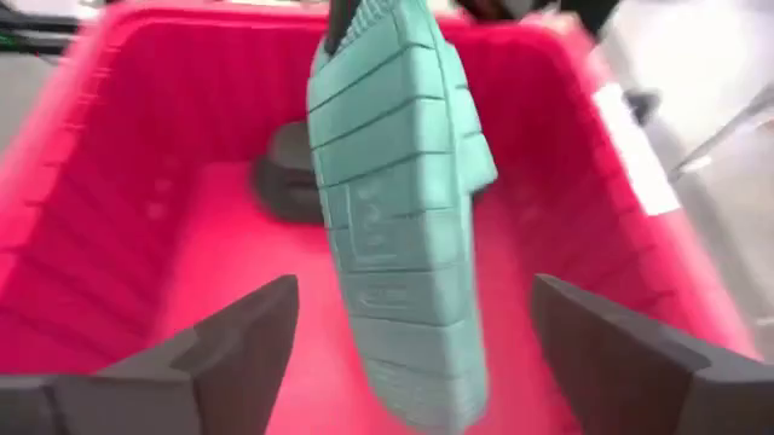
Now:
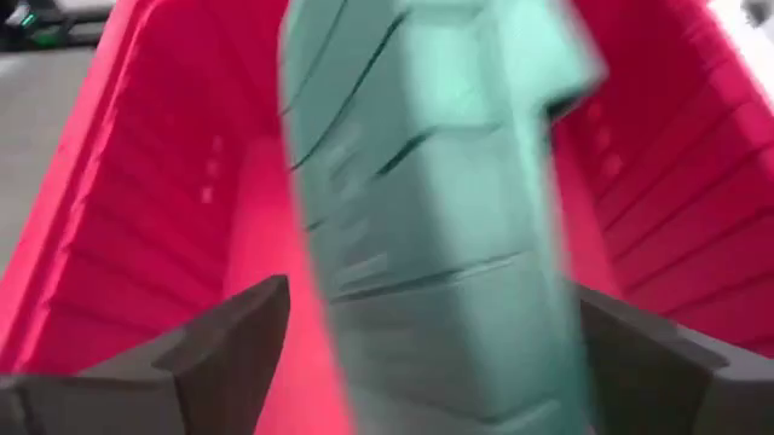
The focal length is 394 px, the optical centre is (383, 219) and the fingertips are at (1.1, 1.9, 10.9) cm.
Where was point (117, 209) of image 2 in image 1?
[70, 218]
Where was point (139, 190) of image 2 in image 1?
[93, 202]
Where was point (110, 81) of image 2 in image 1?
[76, 95]
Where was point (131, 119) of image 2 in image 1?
[94, 135]
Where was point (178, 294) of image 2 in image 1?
[118, 303]
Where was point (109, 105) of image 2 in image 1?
[73, 118]
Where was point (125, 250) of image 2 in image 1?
[71, 259]
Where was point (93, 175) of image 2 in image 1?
[50, 184]
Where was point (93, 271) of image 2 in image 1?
[38, 277]
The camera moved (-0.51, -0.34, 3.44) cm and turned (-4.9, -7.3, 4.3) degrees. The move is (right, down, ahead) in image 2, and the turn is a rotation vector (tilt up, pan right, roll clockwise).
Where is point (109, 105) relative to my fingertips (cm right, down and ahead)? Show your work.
Same point in image 1: (73, 118)
Lens distortion: small
Corrected for the turn = (73, 118) rotated by (4.9, 7.3, -4.3) degrees = (134, 112)
Shift in x = 134 − 109 = 25 px
Pixels from centre = 134 − 383 = -249 px
Depth = (focal length × move right − pixels from centre × move ahead) / shift = (394 × (-0.51) − (-249) × 3.44) / 25 = (-200.94 − (-856.56)) / 25 = 655.62 / 25 = 26.2 cm
Right of the camera ≈ -18.5 cm
Down from the camera ≈ -7.7 cm
Offset = (right, down, depth) − fingertips = (-18.5, -7.7, 26.2) − (1.1, 1.9, 10.9) = (-19.6, -9.6, 15.3) cm
Between the fingers? no
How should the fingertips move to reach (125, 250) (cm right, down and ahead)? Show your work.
Same point in image 1: (71, 259)
Lens distortion: small
Corrected for the turn = (71, 259) rotated by (4.9, 7.3, -4.3) degrees = (149, 243)
Shift in x = 149 − 125 = 24 px
Pixels from centre = 149 − 383 = -234 px
Depth = (focal length × move right − pixels from centre × move ahead) / shift = (394 × (-0.51) − (-234) × 3.44) / 24 = (-200.94 − (-804.96)) / 24 = 604.02 / 24 = 25.2 cm
Right of the camera ≈ -16.7 cm
Down from the camera ≈ 2.0 cm
Offset = (right, down, depth) − fingertips = (-16.7, 2.0, 25.2) − (1.1, 1.9, 10.9) = (-17.8, 0.1, 14.3) cm
Between the fingers? no
